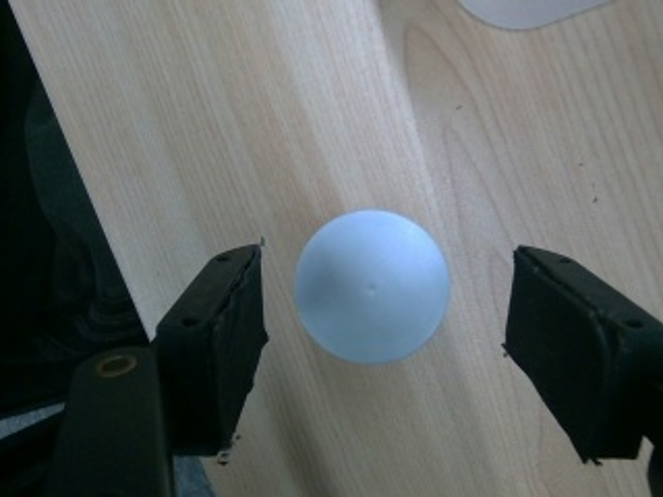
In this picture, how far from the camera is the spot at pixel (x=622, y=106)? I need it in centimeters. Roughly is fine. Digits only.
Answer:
16
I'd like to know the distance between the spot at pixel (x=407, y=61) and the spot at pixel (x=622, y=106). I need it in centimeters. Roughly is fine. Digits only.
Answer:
8
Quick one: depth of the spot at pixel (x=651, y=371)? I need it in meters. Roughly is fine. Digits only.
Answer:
0.07
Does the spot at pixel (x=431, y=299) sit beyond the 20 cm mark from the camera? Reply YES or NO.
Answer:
NO
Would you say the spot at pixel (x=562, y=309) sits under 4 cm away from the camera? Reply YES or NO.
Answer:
NO
